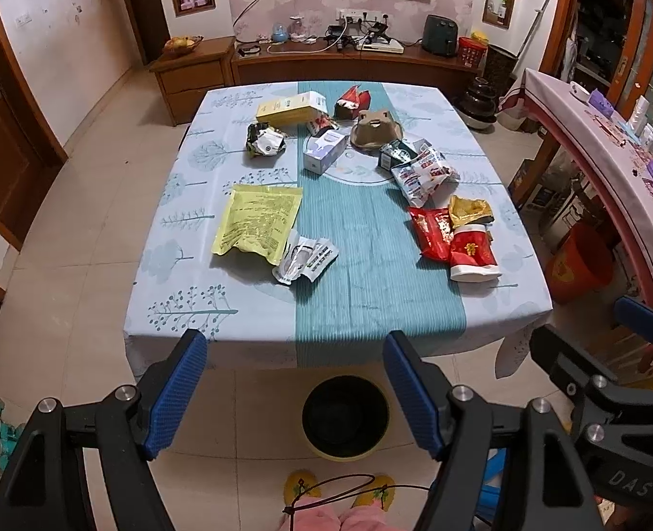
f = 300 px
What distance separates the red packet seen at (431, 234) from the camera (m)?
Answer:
About 0.441 meters.
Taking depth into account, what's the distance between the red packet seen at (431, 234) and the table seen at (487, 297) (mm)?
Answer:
About 132 millimeters.
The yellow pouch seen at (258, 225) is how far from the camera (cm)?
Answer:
About 40.6 centimeters.
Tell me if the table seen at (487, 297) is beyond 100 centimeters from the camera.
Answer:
No.
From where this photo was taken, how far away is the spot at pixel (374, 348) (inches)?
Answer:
About 15.4 inches.
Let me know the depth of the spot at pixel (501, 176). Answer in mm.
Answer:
About 1665 millimeters.
